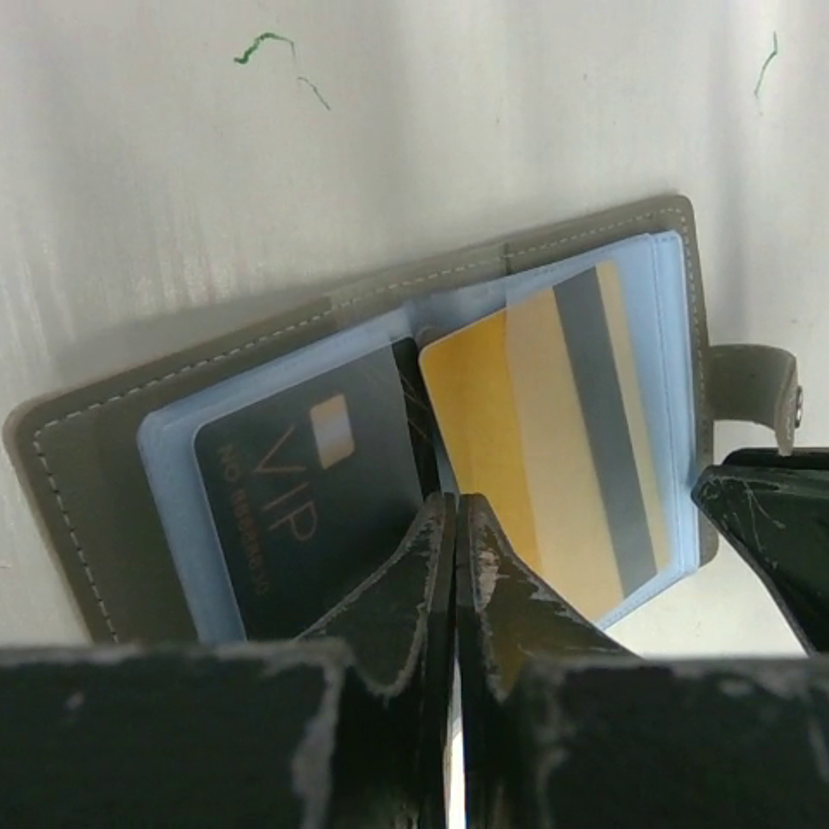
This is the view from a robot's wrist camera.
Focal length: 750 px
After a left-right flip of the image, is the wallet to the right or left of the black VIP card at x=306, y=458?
left
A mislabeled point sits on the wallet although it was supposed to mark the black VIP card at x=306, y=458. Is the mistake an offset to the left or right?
right
